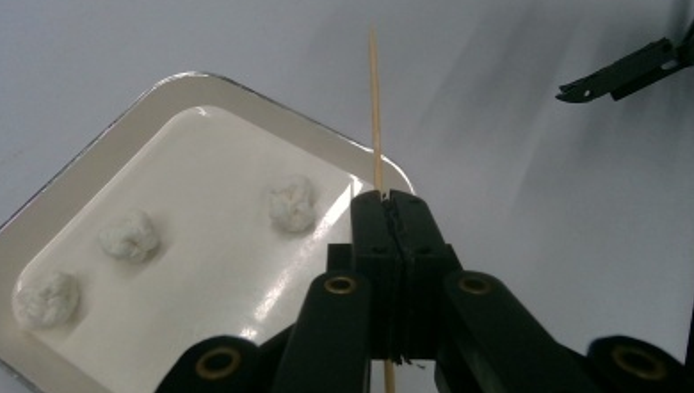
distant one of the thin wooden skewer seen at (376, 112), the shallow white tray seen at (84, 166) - the thin wooden skewer
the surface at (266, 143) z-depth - 8.0 inches
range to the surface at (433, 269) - 3.1 inches
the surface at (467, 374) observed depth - 2.6 inches
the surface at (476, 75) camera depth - 9.3 inches
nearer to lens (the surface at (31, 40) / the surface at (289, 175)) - the surface at (289, 175)
